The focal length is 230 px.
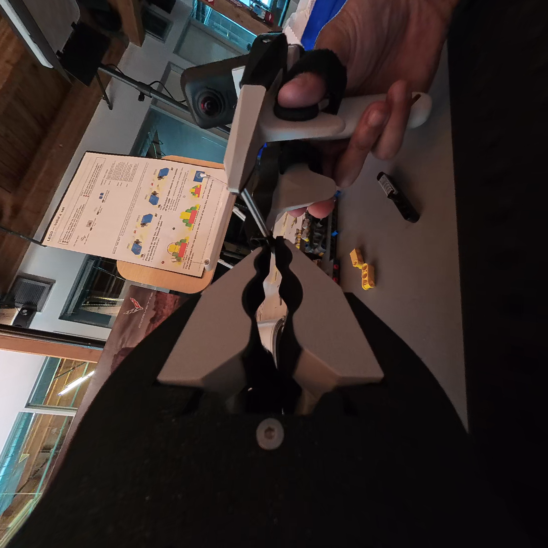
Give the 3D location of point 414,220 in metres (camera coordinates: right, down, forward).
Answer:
(0.107, -0.041, 0.176)

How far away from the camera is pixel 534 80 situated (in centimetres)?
10.7

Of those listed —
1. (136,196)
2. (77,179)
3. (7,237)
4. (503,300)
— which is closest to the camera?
(503,300)

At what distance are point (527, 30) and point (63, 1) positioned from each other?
0.989 meters

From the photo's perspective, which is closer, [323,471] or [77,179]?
[323,471]

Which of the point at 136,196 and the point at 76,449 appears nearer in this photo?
the point at 76,449

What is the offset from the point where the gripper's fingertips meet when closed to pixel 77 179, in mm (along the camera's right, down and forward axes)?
(-535, -243, 474)

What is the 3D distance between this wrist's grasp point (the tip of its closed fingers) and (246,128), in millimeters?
71

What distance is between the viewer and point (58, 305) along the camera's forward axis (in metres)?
3.200

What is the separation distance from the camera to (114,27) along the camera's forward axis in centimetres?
365.4

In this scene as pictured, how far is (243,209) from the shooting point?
72.8cm

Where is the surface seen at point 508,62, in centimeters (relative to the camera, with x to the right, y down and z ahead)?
(12.4, -11.2, 12.2)

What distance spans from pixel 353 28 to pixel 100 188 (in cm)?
69.4

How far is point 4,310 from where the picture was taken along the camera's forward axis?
9.498 feet

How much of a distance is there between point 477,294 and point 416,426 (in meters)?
0.085

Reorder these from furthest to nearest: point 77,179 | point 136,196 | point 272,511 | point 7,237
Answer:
1. point 7,237
2. point 77,179
3. point 136,196
4. point 272,511

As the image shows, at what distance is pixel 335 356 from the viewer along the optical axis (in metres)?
0.071

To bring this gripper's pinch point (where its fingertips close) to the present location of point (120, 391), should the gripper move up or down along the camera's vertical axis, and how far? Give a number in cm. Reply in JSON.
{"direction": "down", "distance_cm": 4.6}

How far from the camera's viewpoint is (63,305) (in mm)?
3227

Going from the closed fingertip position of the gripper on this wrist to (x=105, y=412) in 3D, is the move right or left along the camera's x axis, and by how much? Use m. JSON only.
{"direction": "left", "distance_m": 0.042}

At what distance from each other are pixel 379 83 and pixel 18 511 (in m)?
5.911

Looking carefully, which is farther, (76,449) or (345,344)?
(345,344)

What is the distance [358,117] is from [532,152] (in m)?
0.099

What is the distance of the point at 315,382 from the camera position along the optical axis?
68 millimetres

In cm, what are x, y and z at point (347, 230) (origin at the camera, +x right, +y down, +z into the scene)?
(8.5, -5.0, 26.4)

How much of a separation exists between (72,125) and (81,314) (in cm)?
283.1

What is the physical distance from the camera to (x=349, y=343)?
0.075m
